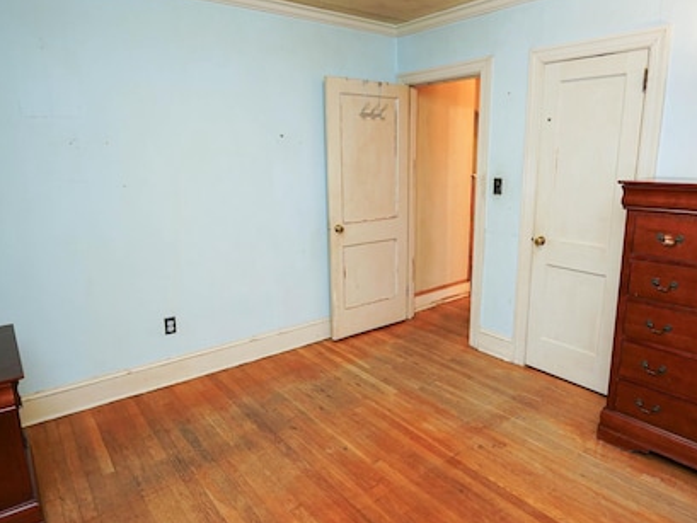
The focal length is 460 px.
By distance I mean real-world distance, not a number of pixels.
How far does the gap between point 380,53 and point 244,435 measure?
119 inches

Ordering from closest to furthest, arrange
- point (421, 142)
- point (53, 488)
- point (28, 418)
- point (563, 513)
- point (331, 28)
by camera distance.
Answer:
1. point (563, 513)
2. point (53, 488)
3. point (28, 418)
4. point (331, 28)
5. point (421, 142)

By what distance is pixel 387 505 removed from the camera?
1.99 m

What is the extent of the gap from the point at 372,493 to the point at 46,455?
5.52 feet

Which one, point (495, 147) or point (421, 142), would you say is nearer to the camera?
point (495, 147)

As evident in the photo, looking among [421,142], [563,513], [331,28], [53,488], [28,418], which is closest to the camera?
[563,513]

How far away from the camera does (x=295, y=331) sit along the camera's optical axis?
369cm

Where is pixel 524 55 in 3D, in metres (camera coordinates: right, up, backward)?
(1.15, 1.34, -2.87)

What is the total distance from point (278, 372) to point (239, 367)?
1.03 feet

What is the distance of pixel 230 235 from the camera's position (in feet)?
10.9

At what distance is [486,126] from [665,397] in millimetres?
2049

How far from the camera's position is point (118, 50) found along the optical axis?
279cm

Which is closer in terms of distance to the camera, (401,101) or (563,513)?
(563,513)

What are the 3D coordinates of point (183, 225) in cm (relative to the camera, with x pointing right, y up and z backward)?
(-104, 23, -312)

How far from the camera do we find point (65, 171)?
8.99 feet

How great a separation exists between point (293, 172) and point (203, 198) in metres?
0.68

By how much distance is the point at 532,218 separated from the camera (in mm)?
2987

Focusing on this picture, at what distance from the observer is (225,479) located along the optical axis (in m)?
2.25

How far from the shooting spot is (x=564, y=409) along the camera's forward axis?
2.60 m

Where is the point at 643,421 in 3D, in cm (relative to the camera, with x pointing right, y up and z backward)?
(148, -80, -213)

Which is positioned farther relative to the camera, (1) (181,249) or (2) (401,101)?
(2) (401,101)

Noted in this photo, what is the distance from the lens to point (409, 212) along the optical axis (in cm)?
399

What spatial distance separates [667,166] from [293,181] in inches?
95.6
